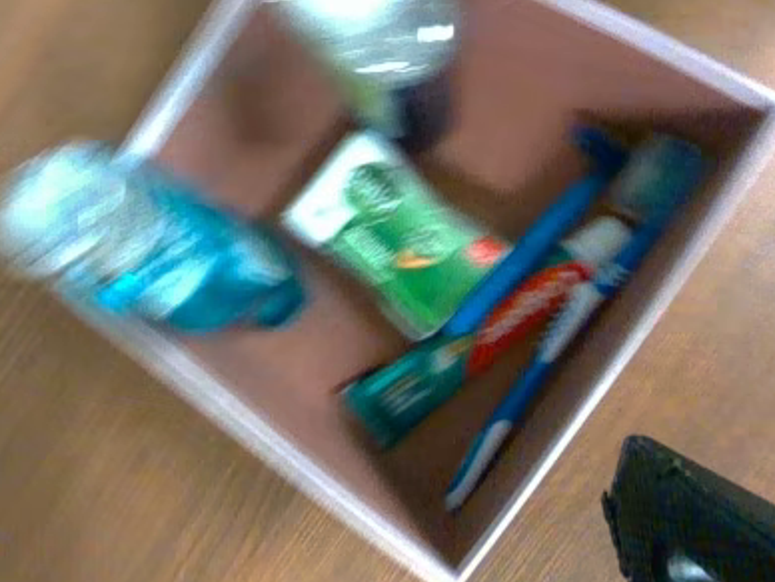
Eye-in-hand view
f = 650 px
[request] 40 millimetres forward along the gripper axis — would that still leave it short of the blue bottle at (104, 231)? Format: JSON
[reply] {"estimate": true}
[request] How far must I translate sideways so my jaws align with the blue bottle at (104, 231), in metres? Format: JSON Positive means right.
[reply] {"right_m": -0.051}
